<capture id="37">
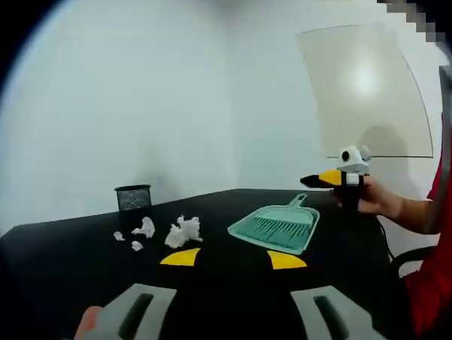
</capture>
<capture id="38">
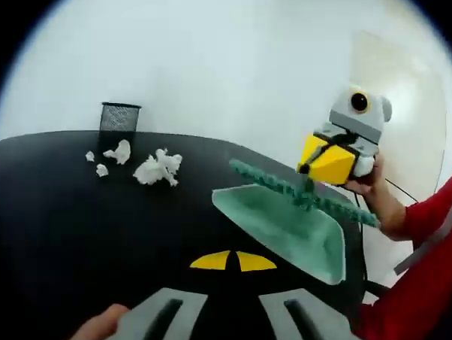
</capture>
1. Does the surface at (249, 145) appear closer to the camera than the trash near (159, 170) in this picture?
no
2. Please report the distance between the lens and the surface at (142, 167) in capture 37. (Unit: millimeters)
~568 mm
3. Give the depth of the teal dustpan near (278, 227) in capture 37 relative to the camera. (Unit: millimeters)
~276 mm
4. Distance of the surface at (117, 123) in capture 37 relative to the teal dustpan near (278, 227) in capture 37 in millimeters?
~626 mm
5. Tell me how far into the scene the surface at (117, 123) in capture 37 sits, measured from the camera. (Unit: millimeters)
~483 mm
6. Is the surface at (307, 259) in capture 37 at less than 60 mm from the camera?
no
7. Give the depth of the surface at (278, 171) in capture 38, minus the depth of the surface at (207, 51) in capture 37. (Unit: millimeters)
-280 mm
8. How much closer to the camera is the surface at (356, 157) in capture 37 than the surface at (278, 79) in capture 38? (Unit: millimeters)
436 mm
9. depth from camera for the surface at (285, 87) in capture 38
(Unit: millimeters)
~676 mm
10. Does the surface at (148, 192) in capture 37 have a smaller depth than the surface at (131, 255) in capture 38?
no
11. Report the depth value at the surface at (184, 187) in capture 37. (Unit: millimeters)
~707 mm
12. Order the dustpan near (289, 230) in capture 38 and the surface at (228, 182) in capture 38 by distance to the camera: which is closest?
the dustpan near (289, 230) in capture 38
